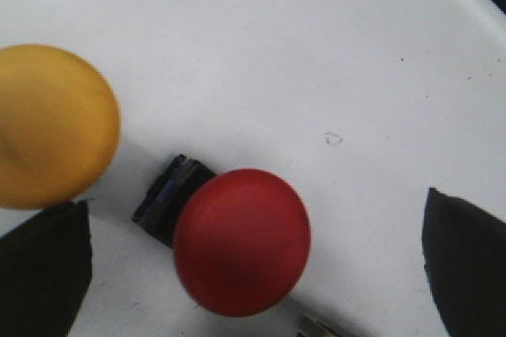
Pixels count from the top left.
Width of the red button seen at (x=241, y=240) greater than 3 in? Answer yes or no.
no
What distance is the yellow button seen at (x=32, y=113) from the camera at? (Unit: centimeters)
11.1 cm from the camera.
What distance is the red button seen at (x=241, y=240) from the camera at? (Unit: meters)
The depth is 0.127 m.
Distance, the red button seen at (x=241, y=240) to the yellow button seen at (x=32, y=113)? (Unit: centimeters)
I'd say 6.0 cm.
